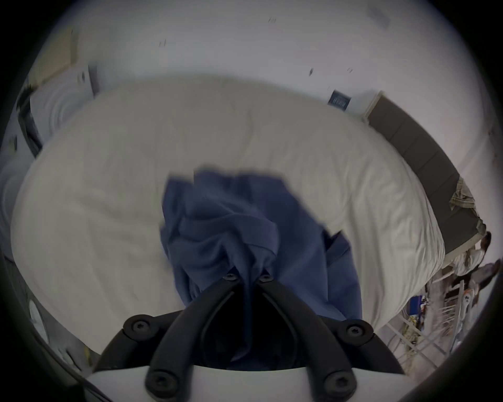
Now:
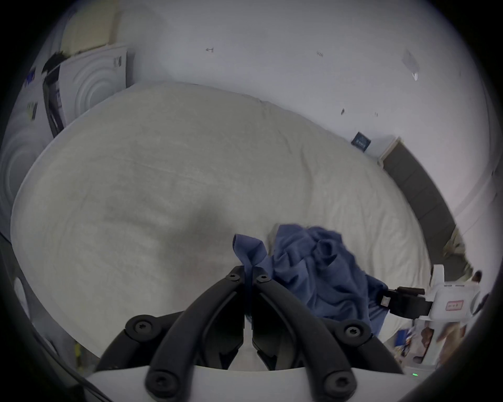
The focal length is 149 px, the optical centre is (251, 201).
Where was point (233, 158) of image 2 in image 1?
[166, 128]
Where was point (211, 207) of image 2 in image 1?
[134, 173]
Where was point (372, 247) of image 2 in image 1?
[352, 199]
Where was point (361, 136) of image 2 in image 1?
[338, 94]
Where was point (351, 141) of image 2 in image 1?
[327, 102]
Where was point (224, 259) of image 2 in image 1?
[136, 218]
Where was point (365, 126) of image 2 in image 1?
[340, 84]
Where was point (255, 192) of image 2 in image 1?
[180, 151]
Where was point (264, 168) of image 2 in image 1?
[197, 129]
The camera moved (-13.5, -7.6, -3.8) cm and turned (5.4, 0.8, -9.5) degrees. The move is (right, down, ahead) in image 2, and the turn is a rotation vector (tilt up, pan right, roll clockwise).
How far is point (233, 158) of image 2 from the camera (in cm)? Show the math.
Same point in image 1: (166, 128)
Lens distortion: too large to triangulate
Depth by eye ≈ 34.4 cm
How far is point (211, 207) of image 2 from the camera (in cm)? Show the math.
Same point in image 1: (134, 173)
Lens distortion: too large to triangulate
Depth by eye ≈ 25.4 cm
